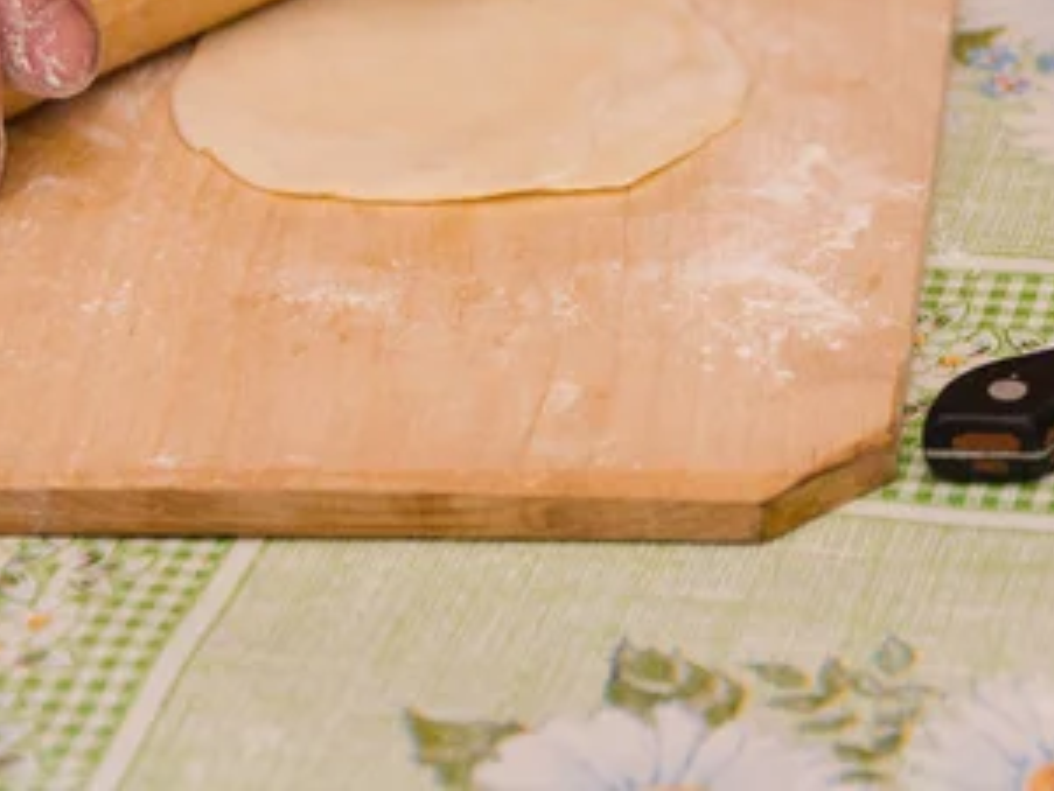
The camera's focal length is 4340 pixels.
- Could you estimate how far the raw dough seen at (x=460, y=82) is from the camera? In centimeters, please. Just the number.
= 80.8
